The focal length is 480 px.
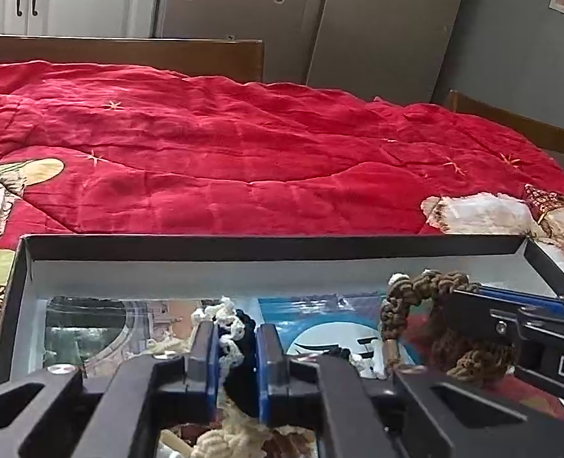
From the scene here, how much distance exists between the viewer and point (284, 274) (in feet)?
0.83

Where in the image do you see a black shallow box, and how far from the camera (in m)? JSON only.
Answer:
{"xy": [267, 248], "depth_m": 0.244}

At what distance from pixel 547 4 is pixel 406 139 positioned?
1.01 metres

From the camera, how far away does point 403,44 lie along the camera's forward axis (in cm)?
141.1

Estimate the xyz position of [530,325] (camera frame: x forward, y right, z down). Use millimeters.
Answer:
(150, 87, 34)

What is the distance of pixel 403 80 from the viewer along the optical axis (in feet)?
4.86

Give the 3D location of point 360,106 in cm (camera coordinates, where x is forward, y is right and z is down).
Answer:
(54.6, 9.3, -14.2)

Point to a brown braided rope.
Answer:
(423, 288)

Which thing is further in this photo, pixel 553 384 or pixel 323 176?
pixel 323 176

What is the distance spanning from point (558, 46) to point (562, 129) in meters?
0.46

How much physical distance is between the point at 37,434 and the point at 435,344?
0.683ft

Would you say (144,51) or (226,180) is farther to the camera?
(144,51)

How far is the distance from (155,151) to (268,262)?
171mm

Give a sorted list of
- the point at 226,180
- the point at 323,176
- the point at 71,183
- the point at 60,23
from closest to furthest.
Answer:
the point at 71,183
the point at 226,180
the point at 323,176
the point at 60,23

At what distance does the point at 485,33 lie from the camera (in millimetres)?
1356

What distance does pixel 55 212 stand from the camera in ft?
0.91

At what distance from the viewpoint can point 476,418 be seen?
0.264ft

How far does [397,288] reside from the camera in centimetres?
23.2

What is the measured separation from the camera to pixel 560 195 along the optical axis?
0.50 meters
